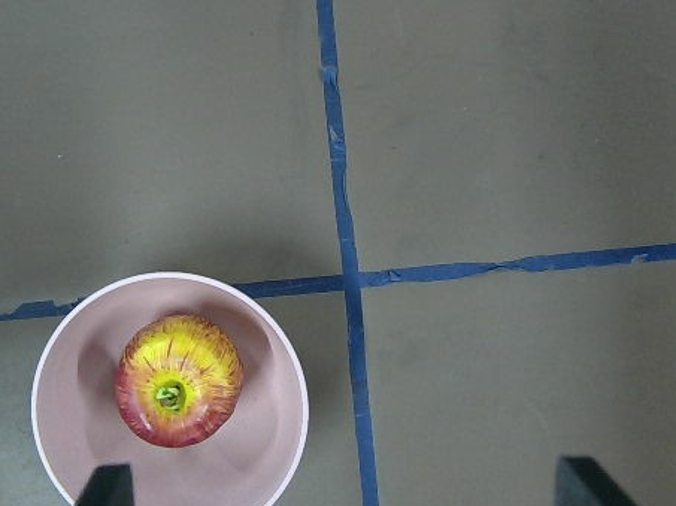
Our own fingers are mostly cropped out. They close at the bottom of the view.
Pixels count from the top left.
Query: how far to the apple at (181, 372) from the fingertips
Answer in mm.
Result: 226
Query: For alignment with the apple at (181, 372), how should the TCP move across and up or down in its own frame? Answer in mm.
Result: 71 left / 40 down
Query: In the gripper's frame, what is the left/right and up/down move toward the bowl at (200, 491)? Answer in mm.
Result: 65 left / 122 down
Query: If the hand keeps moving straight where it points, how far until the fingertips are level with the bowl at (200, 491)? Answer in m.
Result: 0.240
